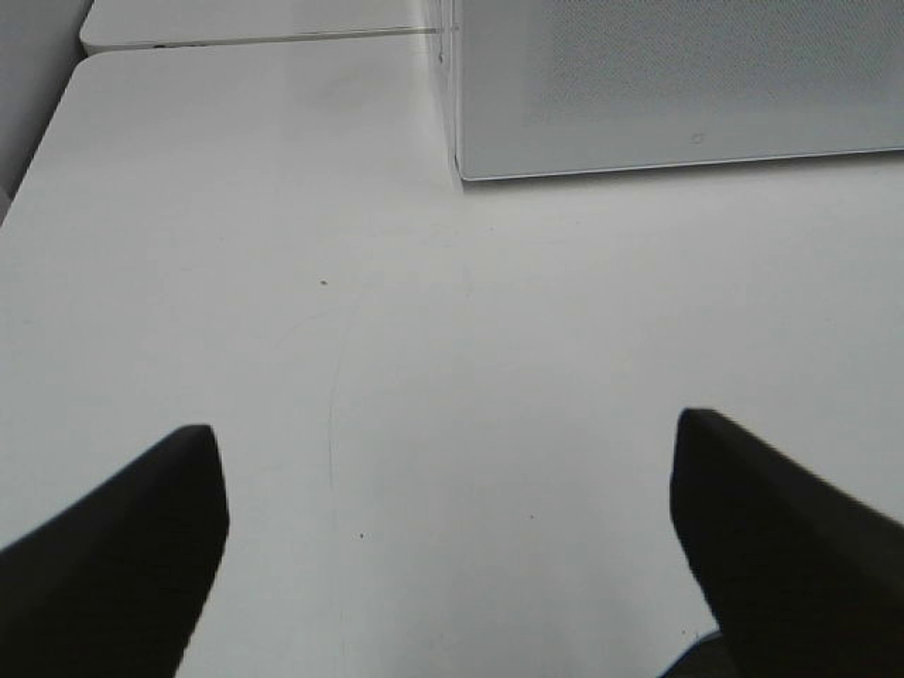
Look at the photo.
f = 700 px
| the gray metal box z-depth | 47.8 centimetres. |
